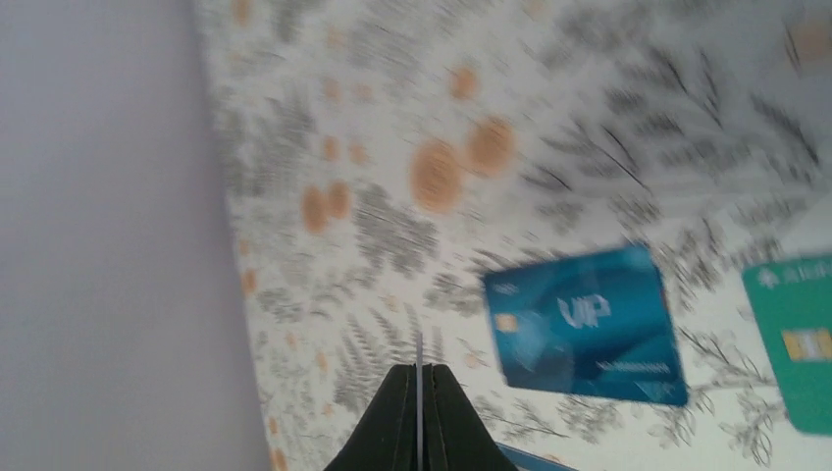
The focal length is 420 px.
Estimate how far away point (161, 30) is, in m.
0.517
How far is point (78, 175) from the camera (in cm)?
44.5
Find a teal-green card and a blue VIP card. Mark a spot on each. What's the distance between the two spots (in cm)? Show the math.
Teal-green card: at (787, 285), depth ≈ 13.1 cm
Blue VIP card: at (579, 316), depth ≈ 18.4 cm
Difference across the image ≈ 4.9 cm
Depth difference = 18.4 - 13.1 = 5.3 cm
Straight-line distance = sqrt(difference across the image^2 + depth difference^2) = sqrt(4.9^2 + 5.3^2) = 7.2 cm
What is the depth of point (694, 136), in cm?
14.5
